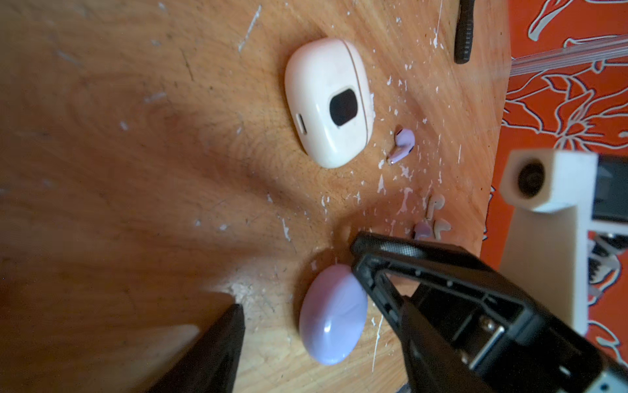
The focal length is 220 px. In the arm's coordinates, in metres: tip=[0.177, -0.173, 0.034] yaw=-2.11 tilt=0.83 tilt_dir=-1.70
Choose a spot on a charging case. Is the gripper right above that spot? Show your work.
Charging case: at (328, 94)
Where the gripper would land: (279, 288)
Offset right in the picture ~ 0.013 m
Offset up in the picture ~ 0.087 m
Picture right, in the arm's axes = (cos(yaw), sin(yaw)) = (cos(-2.11), sin(-2.11)) = (-0.513, -0.858)
Picture up, in the arm's axes = (-sin(yaw), cos(yaw)) = (0.858, -0.513)
Move = offset right * picture right + offset up * picture up = 0.013 * (-0.513, -0.858) + 0.087 * (0.858, -0.513) = (0.068, -0.056) m
Goal = tip + move = (0.177, -0.173) + (0.068, -0.056) = (0.245, -0.229) m
Length of the move = sqrt(0.068**2 + (-0.056)**2) = 0.088 m
Lined up (within 0.02 m)? 0.088 >= 0.02, so no
